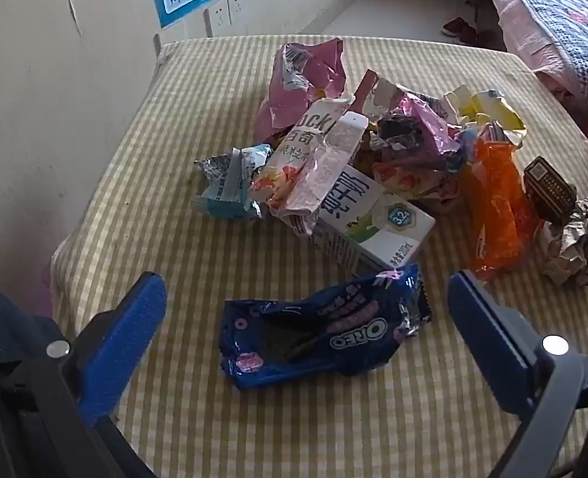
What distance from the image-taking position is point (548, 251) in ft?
0.75

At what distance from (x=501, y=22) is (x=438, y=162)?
0.83 meters

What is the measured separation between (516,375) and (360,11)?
1921 mm

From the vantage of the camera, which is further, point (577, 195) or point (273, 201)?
point (577, 195)

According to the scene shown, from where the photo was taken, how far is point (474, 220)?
0.24 meters

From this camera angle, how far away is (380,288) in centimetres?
18.7

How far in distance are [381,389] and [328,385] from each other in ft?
0.11

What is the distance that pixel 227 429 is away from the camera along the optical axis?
18.4cm

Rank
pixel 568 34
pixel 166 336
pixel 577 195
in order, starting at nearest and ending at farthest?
pixel 166 336 → pixel 577 195 → pixel 568 34

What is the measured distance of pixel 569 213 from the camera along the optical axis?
0.21 meters

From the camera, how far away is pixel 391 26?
4.648 ft

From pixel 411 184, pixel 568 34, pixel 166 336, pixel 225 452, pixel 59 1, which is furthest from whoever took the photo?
pixel 568 34

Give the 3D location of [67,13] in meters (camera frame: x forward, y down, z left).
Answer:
(0.388, -0.346, 0.386)

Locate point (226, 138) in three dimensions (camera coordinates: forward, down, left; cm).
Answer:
(31.9, -9.6, 6.6)

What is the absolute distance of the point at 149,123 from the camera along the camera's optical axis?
0.33 meters

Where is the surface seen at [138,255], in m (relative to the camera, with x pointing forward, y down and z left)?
(0.249, 0.016, 0.120)

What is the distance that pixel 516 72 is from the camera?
39.0cm

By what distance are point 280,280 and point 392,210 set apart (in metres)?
0.09

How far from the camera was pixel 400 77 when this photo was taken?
37.6 centimetres

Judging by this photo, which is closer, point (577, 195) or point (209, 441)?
point (209, 441)

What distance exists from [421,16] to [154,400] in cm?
202.2

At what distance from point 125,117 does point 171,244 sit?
20.77 inches
